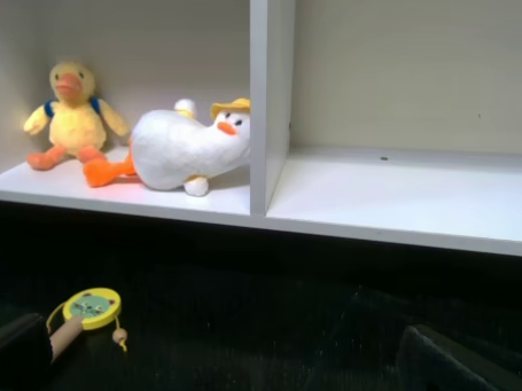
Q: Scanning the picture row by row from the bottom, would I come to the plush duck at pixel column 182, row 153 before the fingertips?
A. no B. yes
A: A
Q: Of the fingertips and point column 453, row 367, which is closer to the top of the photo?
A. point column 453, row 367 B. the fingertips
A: B
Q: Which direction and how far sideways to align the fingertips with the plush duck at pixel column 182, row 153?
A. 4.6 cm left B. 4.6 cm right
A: A
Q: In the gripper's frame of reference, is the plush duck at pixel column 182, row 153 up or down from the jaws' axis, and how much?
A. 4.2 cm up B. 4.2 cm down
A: B
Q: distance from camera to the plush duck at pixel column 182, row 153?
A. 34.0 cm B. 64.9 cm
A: A
